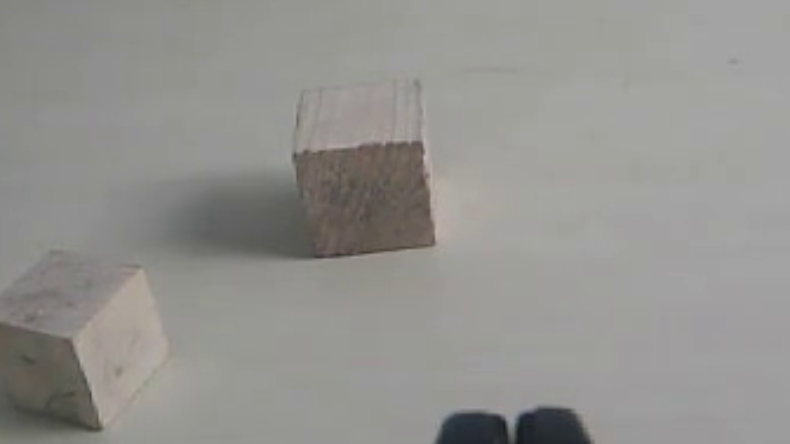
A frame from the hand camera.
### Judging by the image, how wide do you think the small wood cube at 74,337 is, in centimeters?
6 cm

